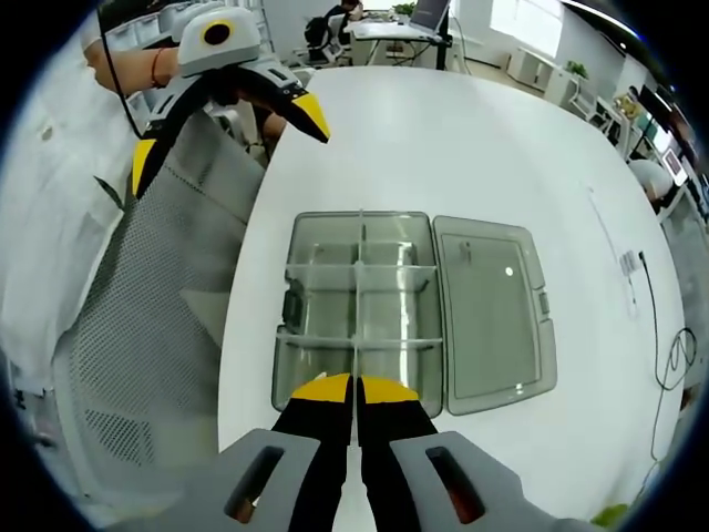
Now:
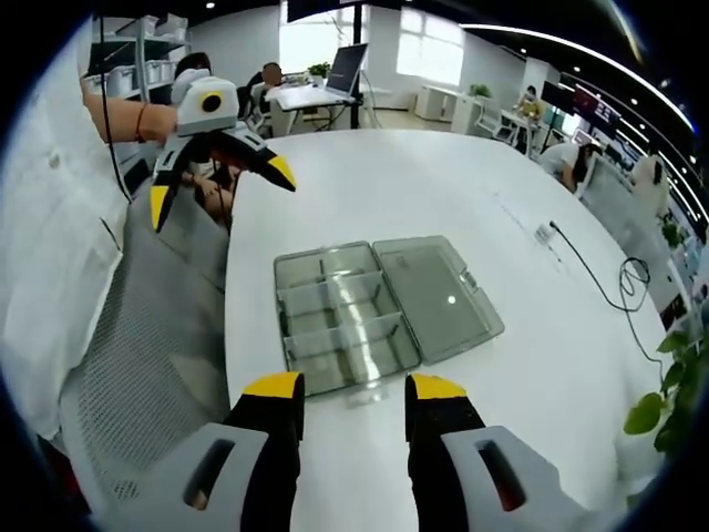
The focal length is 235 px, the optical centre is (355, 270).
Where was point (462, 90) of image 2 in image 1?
[559, 63]
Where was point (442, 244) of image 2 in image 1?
[523, 240]
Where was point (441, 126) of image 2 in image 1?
[534, 92]
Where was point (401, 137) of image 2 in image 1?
[493, 91]
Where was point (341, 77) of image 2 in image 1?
[428, 14]
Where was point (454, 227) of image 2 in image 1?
[541, 218]
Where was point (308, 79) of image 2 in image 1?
[393, 17]
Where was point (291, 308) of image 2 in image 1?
[309, 282]
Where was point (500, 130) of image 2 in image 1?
[593, 116]
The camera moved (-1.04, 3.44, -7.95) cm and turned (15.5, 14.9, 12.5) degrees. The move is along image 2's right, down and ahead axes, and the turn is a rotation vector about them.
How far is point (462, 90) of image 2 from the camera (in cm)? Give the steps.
In image 1: (559, 63)
Lens distortion: too large to triangulate
Depth by eye ≈ 367.3 cm
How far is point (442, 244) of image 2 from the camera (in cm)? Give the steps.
In image 1: (523, 240)
Lens distortion: too large to triangulate
Depth by eye ≈ 31.7 cm
